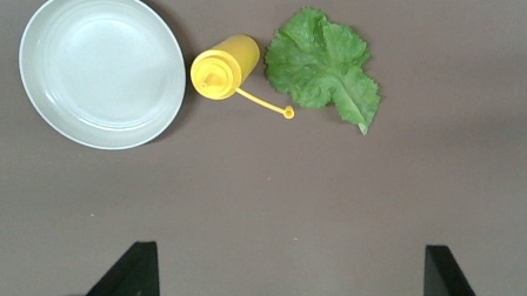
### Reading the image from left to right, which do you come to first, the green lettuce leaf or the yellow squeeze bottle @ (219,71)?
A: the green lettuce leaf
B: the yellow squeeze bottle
B

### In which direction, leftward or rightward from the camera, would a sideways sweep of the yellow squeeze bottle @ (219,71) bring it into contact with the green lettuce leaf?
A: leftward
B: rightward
B

